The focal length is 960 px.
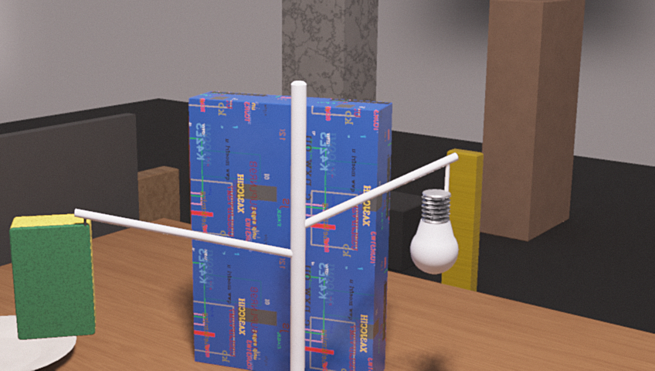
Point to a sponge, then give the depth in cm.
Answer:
[52, 277], 79.7 cm

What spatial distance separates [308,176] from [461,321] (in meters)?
0.327

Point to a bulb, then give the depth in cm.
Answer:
[435, 235], 84.9 cm

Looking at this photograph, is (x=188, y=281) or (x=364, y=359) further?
(x=188, y=281)

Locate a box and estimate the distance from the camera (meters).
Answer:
[260, 212], 0.961 meters

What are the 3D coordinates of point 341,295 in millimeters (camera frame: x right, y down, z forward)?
(13, 110, 953)

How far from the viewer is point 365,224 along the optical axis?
0.928 meters

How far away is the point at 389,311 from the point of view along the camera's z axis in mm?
1175

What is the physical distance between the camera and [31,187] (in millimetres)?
1433

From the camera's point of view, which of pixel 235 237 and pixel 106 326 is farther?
pixel 106 326

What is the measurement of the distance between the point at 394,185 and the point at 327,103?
13.5cm

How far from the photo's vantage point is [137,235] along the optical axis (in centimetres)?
147.5

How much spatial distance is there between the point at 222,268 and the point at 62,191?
0.584 meters

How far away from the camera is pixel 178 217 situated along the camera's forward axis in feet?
9.523

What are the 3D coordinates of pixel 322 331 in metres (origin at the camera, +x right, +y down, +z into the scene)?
(-0.005, 0.148, 0.969)

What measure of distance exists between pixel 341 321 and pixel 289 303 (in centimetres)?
5.7

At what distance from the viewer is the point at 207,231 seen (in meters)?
0.985

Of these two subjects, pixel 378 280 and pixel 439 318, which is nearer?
pixel 378 280

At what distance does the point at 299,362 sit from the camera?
0.861m

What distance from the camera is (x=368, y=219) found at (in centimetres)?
92.6
